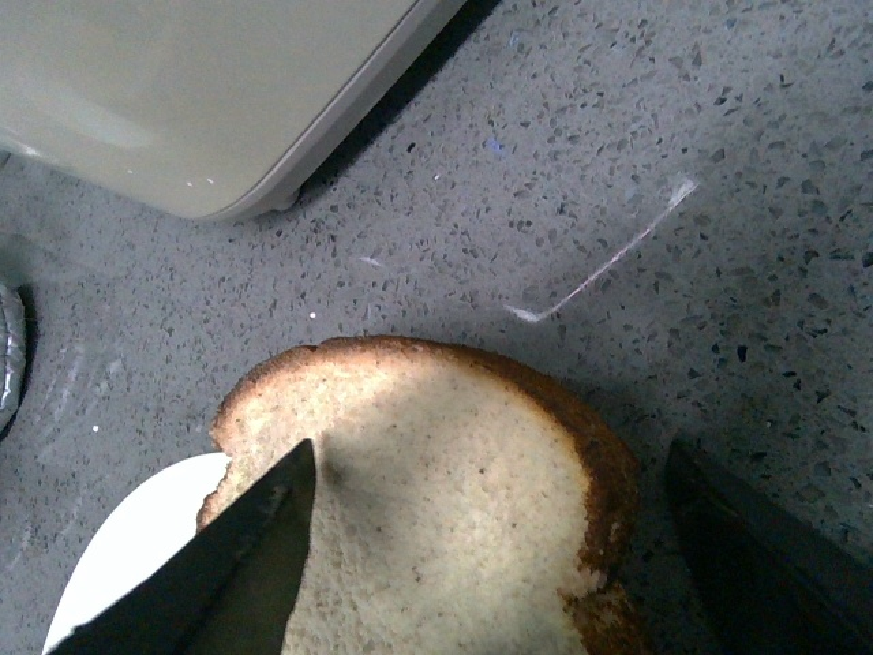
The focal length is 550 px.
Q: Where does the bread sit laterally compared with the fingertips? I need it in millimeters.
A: 2 left
